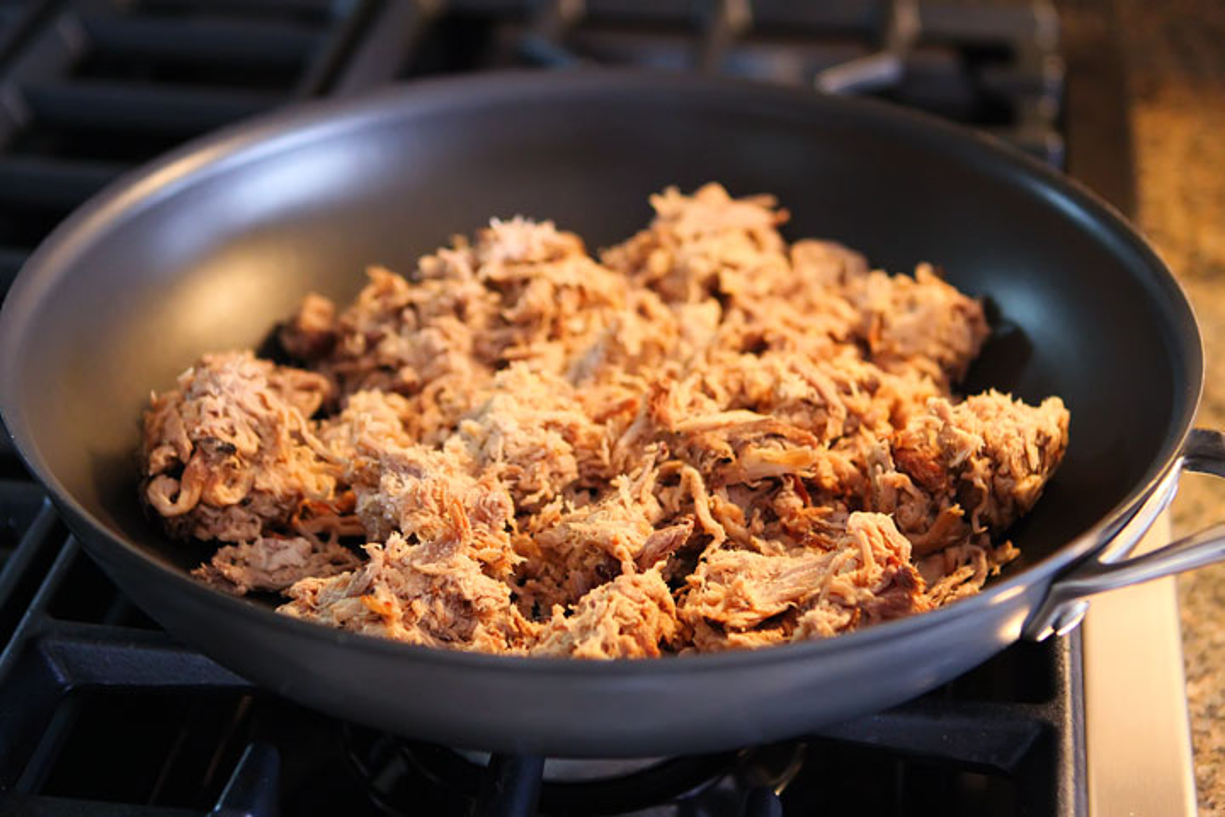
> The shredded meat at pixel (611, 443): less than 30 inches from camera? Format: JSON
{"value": true}
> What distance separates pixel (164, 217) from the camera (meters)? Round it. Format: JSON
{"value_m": 0.50}
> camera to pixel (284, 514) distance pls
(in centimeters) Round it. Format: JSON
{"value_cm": 46}
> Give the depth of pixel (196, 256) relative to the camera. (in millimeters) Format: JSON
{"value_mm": 510}
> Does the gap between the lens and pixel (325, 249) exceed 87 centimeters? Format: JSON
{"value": false}
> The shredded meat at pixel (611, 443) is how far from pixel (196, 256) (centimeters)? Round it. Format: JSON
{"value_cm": 13}
